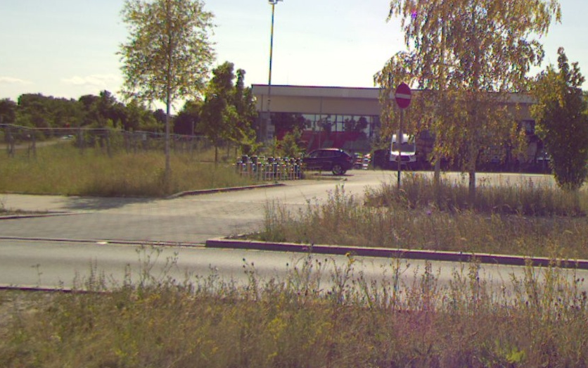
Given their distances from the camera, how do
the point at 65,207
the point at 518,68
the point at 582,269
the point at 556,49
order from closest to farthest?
1. the point at 582,269
2. the point at 65,207
3. the point at 518,68
4. the point at 556,49

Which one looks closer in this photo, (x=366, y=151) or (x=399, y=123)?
(x=399, y=123)

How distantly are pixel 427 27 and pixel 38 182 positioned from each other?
33.3 feet

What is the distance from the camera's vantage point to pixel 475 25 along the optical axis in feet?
53.4

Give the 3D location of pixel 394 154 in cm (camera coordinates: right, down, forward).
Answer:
(751, -207, 5083)

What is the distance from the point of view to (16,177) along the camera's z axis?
18.6 meters

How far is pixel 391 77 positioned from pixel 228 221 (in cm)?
714

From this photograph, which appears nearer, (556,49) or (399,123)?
(399,123)

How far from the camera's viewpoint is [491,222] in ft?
34.9

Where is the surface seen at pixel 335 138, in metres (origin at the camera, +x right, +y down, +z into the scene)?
(3.87, -4.05, 64.02)

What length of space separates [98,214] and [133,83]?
834 centimetres

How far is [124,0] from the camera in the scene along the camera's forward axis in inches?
806

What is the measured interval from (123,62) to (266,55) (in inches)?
984

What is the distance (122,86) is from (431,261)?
13763 mm

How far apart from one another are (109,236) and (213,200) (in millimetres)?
5234

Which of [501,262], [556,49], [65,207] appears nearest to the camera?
[501,262]

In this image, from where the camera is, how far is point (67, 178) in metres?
19.3

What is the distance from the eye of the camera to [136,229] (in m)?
11.4

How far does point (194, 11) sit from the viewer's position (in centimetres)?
2078

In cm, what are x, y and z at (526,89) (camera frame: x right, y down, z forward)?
(563, -222, 1612)

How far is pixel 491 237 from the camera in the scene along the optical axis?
33.6 feet

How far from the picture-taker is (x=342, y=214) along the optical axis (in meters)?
11.7

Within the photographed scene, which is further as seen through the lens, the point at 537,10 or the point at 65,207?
the point at 537,10
